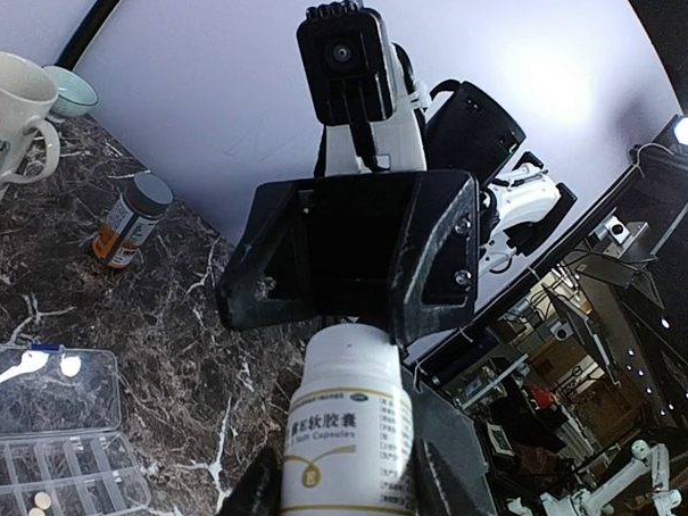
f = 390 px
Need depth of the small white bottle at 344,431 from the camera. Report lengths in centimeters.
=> Roughly 8.1 cm.
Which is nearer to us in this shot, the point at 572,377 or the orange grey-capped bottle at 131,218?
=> The orange grey-capped bottle at 131,218.
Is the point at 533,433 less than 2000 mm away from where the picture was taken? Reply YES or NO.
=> NO.
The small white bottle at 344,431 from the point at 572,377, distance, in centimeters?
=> Roughly 551.5 cm.
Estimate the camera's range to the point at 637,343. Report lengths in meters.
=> Roughly 4.499 m.
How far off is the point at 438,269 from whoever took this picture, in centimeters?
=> Roughly 15.6 cm.
